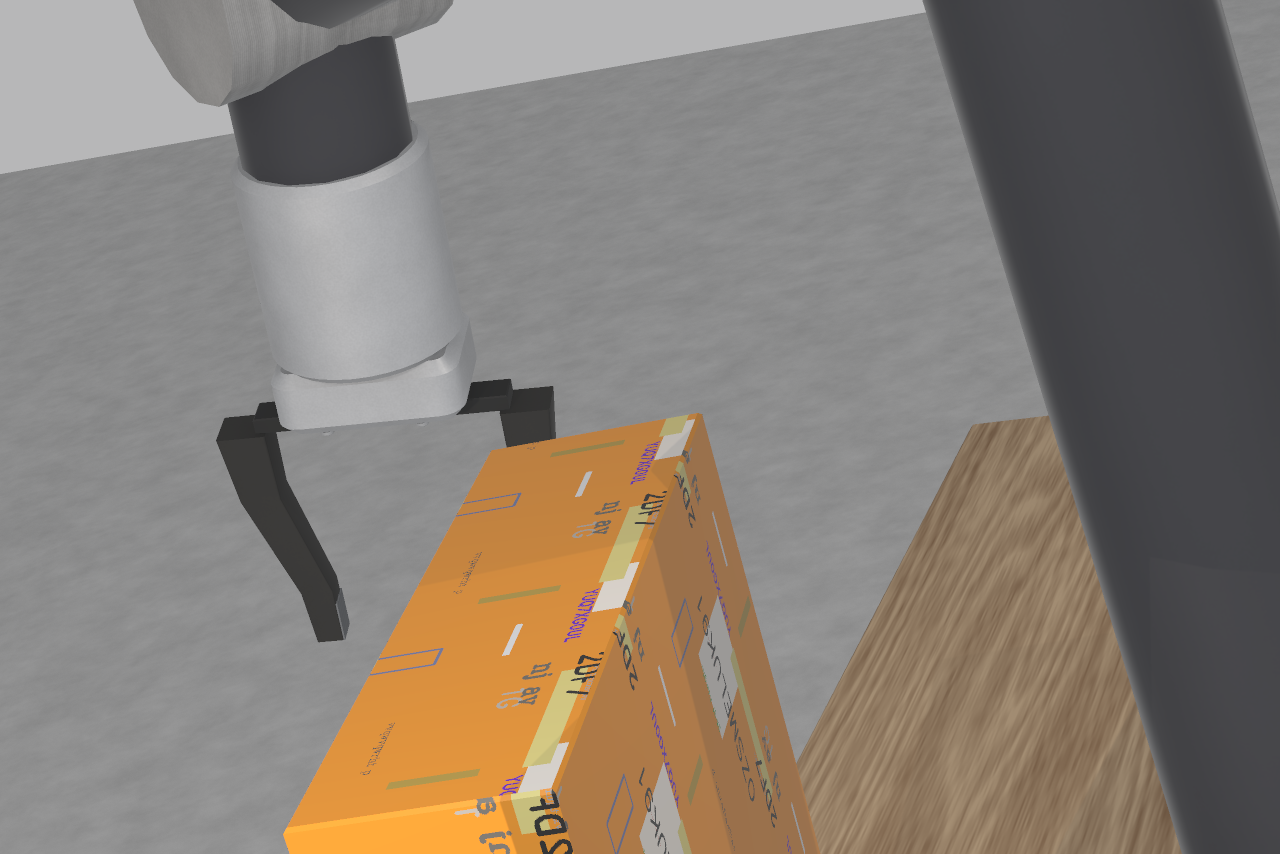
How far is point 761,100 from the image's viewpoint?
16.557 ft

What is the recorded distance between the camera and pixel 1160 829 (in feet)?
3.367

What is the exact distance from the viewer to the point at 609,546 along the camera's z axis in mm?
629

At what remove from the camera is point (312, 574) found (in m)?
1.070

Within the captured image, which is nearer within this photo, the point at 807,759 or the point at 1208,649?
the point at 1208,649

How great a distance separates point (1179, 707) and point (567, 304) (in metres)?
3.621

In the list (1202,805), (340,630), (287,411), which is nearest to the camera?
(1202,805)

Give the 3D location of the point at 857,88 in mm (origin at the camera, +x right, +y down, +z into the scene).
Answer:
(369, -574, 4955)

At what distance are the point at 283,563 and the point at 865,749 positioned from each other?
24.2 centimetres

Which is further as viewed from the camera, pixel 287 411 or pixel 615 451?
pixel 287 411

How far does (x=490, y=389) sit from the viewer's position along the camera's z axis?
1032mm

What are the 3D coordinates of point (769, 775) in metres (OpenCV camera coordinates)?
(0.031, 0.083, 0.695)

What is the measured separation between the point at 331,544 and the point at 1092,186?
302.4 centimetres

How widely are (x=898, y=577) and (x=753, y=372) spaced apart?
8.156 feet

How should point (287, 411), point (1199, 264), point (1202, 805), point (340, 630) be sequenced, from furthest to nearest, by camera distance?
point (340, 630) → point (287, 411) → point (1202, 805) → point (1199, 264)

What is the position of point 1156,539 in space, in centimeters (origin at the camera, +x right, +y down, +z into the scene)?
(11.0, 2.4, 62.1)

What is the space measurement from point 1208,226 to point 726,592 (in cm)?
15.1

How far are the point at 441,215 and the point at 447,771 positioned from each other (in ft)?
1.557

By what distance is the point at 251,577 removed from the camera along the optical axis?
11.627 ft

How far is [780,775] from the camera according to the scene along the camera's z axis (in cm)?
70.6

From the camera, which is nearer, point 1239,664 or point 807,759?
point 1239,664

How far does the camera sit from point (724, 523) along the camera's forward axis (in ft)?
2.282

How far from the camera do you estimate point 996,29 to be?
23.42 inches
